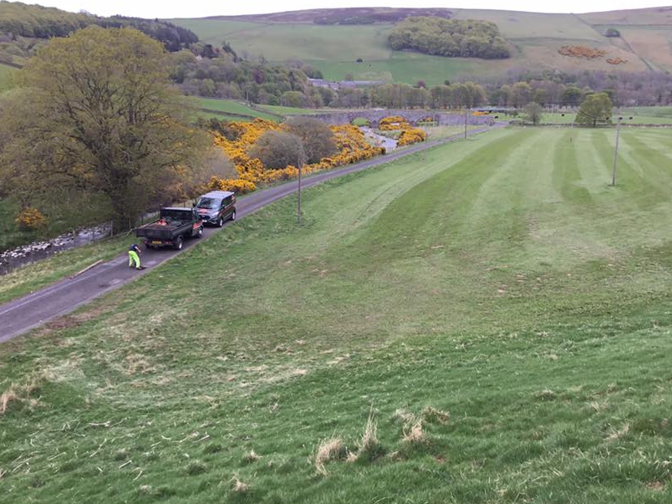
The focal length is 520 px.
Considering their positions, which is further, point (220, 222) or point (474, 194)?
point (474, 194)

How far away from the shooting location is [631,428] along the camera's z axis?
8.22 meters

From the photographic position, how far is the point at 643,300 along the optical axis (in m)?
19.6

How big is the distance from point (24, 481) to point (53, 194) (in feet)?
119

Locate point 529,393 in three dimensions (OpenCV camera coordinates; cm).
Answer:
(425, 310, 1120)

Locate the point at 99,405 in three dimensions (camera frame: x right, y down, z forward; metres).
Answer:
(-6.70, 4.37, 14.86)

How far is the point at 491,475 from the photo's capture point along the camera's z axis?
772cm

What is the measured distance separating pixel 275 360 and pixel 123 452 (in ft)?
22.5

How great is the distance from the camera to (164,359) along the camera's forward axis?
18457 millimetres

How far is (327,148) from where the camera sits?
80.2m

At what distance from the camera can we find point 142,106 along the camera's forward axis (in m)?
37.8

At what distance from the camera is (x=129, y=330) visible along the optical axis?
2103 centimetres

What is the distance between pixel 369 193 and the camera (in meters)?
48.2

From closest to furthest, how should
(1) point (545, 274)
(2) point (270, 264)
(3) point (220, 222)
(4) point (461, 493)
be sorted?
(4) point (461, 493) → (1) point (545, 274) → (2) point (270, 264) → (3) point (220, 222)

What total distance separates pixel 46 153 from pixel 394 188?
28197 mm

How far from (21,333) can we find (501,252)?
22.9m

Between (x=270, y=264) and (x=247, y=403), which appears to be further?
(x=270, y=264)

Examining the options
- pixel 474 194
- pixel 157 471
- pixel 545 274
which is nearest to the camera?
pixel 157 471

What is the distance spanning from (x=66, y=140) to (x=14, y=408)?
83.5 feet

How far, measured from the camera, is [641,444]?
7.57m

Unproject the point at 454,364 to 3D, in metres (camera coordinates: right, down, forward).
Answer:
(3.46, 3.27, 14.98)

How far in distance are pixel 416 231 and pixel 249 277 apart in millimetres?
12292

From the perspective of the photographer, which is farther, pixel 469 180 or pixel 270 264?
pixel 469 180
